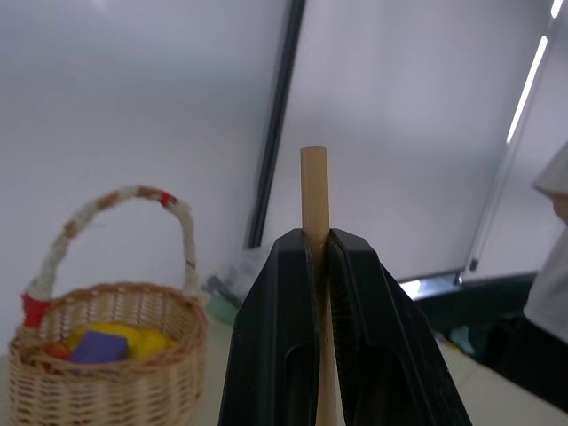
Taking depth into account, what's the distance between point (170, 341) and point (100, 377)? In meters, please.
Looks like 0.101m.
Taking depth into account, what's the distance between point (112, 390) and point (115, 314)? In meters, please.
Looks like 0.178m.
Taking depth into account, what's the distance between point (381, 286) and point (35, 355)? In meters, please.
Looks like 0.376m.
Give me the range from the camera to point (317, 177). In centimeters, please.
The camera is 10.1cm from point (317, 177).
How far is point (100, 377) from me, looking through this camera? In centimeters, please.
Approximately 31.6cm.
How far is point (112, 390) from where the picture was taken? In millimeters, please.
Looks like 318mm.
